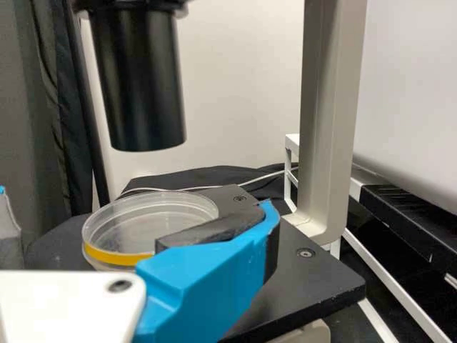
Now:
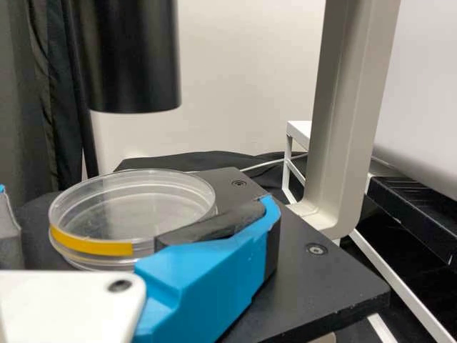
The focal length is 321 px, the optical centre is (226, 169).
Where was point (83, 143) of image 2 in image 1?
[93, 166]
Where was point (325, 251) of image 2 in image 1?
[313, 254]
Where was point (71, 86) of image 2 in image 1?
[80, 113]
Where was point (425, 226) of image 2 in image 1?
[410, 229]
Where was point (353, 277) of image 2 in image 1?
[335, 274]
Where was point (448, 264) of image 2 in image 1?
[429, 262]
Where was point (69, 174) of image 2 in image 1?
[81, 196]
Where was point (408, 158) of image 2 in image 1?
[391, 168]
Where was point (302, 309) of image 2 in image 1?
[292, 301]
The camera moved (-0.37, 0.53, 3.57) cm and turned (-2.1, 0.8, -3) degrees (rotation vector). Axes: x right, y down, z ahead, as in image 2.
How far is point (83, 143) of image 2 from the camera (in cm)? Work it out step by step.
In image 1: (93, 166)
Lens distortion: small
With the camera's turn undone = (93, 166) rotated by (2.1, -0.8, 3) degrees = (88, 147)
Parallax in x = 88 − 83 = 5 px, too small to triangulate
Depth by eye ≈ 84.7 cm
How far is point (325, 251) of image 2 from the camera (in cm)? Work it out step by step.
In image 1: (313, 254)
Lens distortion: small
With the camera's turn undone = (313, 254) rotated by (2.1, -0.8, 3) degrees = (303, 245)
Parallax in x = 303 − 325 = -22 px
Pixels from centre = 303 − 226 = 77 px
Depth = (focal length × move right − pixels from centre × move ahead) / parallax = (321 × (-0.37) − 77 × 3.57) / (-22) = (-118.77 − 274.89) / (-22) = -393.66 / (-22) = 17.9 cm
